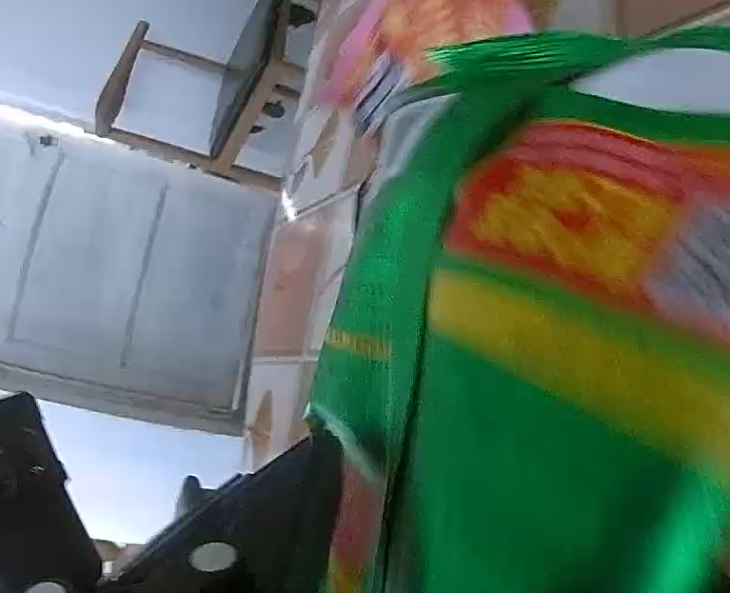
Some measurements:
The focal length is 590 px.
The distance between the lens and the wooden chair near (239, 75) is 1.25 metres.
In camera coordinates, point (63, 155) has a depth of 1.71 metres.
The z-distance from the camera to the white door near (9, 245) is 1.64 metres.
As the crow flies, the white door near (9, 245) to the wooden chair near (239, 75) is 1.00 metres.
